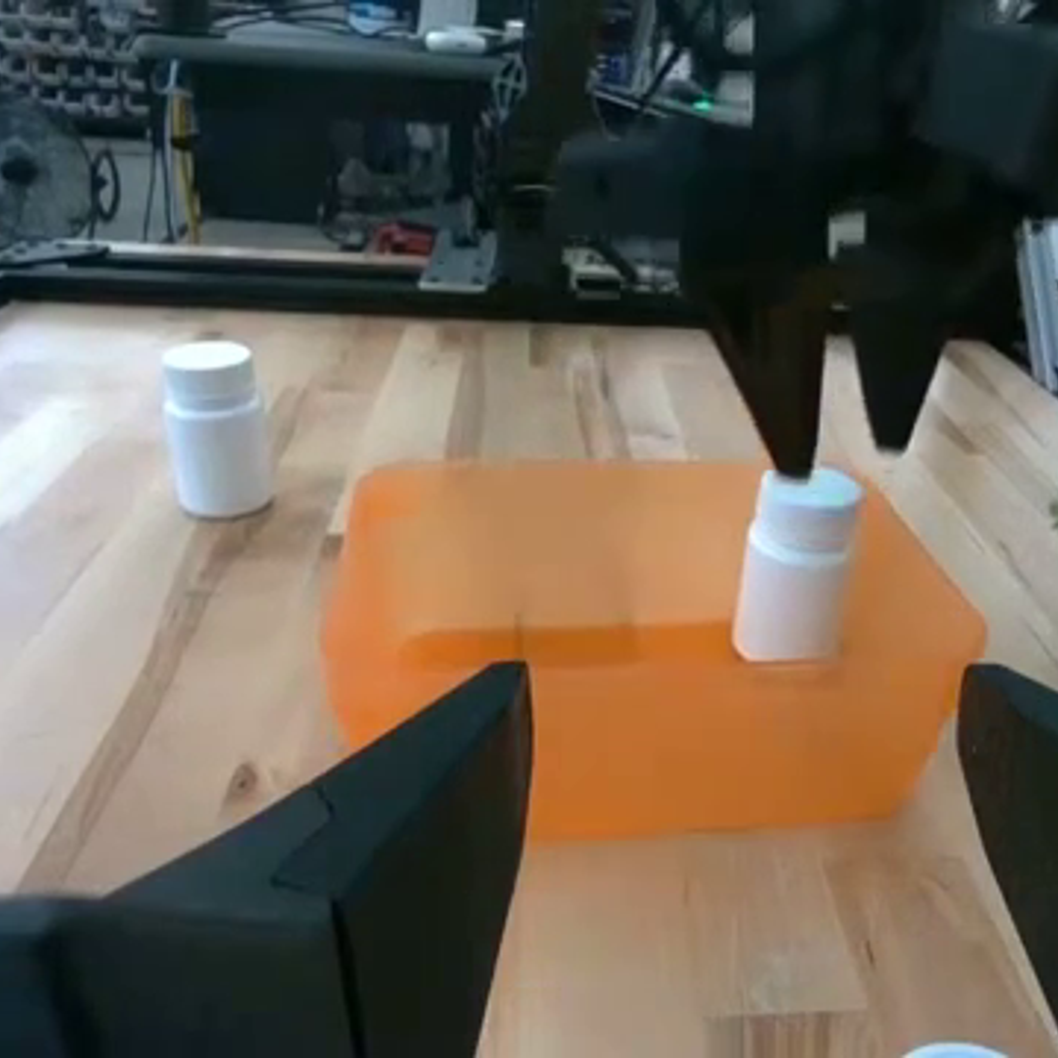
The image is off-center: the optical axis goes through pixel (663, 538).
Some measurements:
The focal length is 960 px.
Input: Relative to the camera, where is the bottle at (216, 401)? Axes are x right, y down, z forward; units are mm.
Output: [-193, -60, 409]
